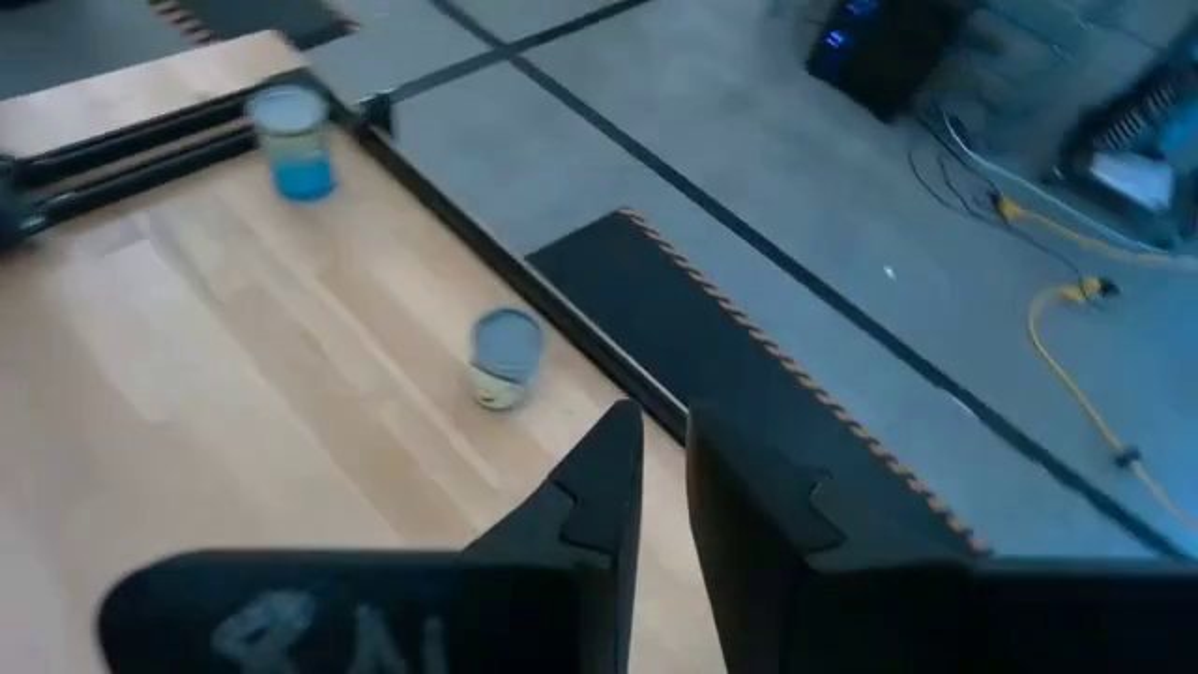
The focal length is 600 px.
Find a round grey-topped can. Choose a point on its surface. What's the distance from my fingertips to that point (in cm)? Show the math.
Where the fingertips would meet: pixel (659, 436), depth ≈ 10.9 cm
Round grey-topped can: pixel (506, 336), depth ≈ 52.1 cm
Forward = object depth − fingertip depth = 52.1 − 10.9 = 41.2 cm
Right of the fingertips ≈ -9.2 cm
Down from the fingertips ≈ -1.6 cm
Straight-line distance = √(forward² + right² + down²) = √(41.2² + (-9.2)² + (-1.6)²) = 42.2 cm
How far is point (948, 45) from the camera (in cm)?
230.9
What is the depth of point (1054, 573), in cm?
3.4
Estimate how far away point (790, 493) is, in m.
0.071
